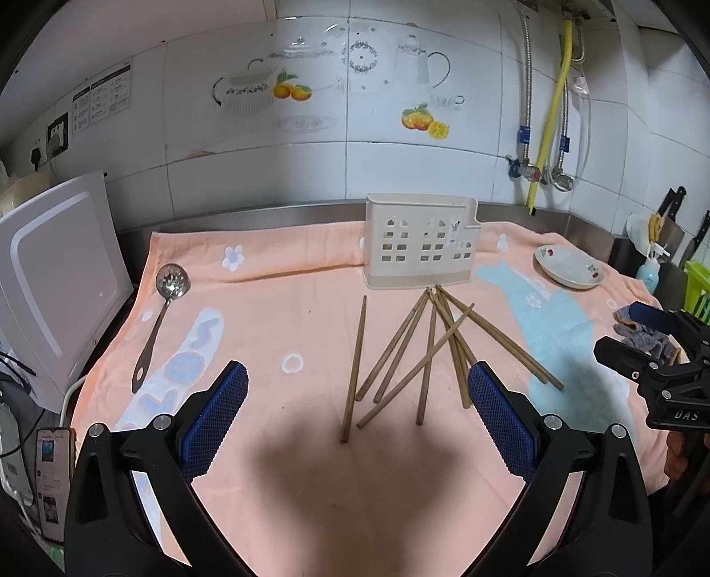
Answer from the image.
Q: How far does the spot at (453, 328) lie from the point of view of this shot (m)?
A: 0.343
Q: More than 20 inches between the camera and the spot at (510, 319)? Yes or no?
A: No
